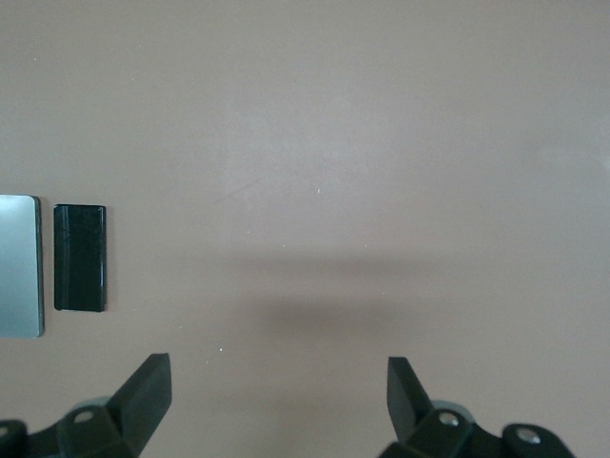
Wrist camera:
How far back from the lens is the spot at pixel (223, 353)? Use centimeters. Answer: 55 cm
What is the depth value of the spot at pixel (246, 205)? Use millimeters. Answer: 533 mm
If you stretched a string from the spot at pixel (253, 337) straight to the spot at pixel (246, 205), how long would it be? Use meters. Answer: 0.20 m
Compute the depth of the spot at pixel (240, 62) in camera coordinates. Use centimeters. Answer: 51 cm
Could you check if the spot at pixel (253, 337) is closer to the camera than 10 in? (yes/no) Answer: no
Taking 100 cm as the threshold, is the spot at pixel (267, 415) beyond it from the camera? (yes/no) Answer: no
